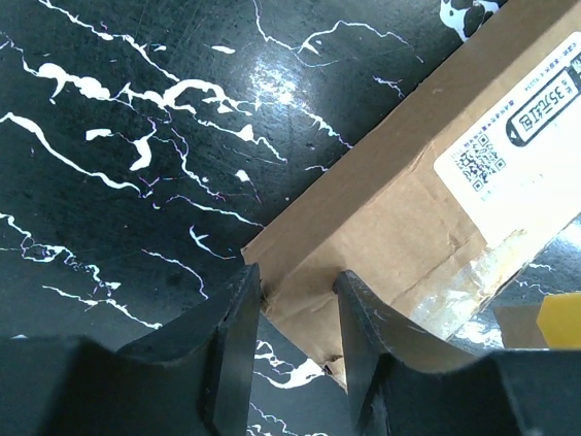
If the goal is to move the gripper away from the box near (512, 137), is the correct sideways direction left or right?
left
right or left: which way should the white label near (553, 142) be moved, in this photo, to come into line with the gripper?
left
